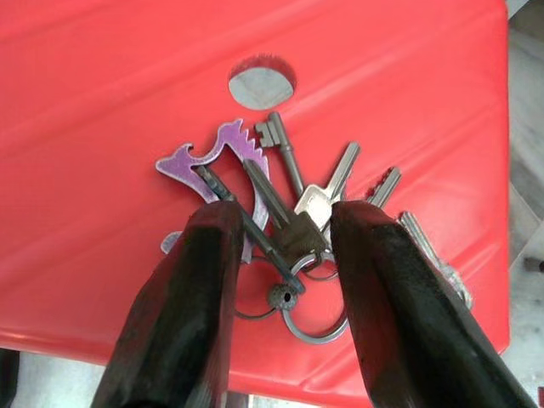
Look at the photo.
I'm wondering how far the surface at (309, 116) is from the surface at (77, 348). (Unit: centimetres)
13.1 centimetres
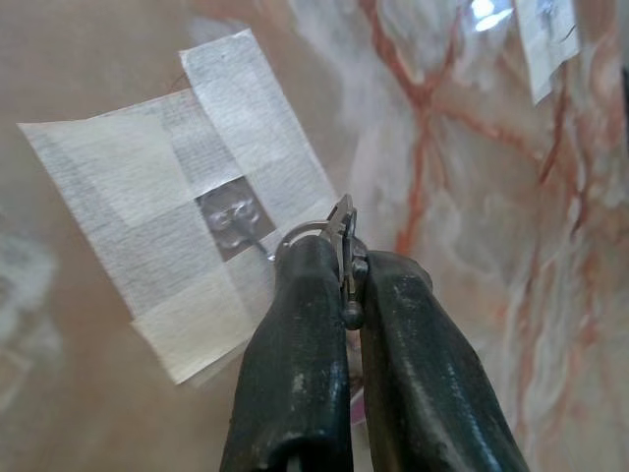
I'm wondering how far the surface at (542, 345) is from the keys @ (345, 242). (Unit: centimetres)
27.5 centimetres
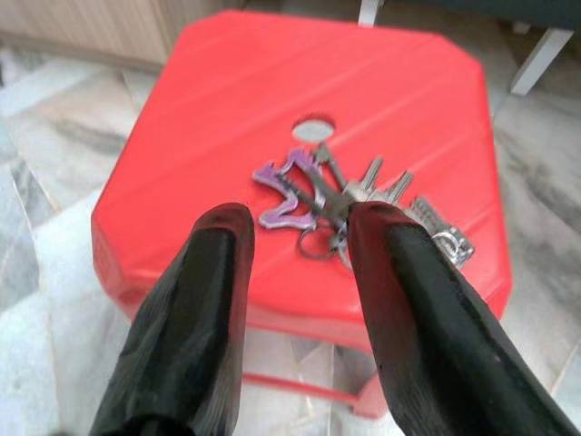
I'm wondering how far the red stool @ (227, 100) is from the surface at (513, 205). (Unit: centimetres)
69.4 centimetres
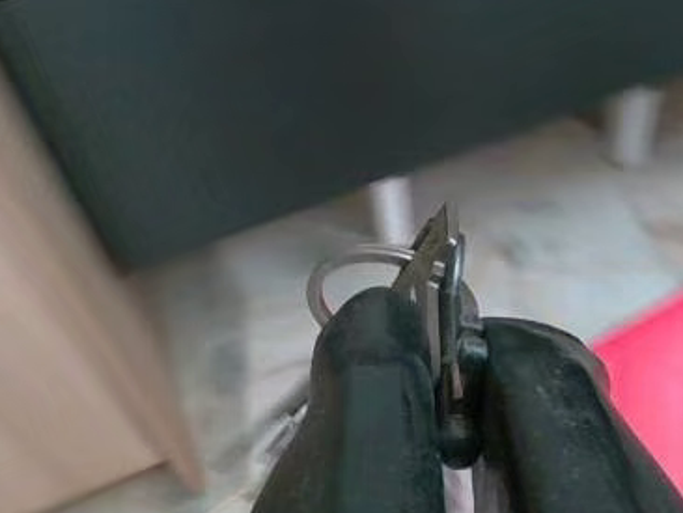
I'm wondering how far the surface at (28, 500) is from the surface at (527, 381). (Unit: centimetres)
83.0 centimetres
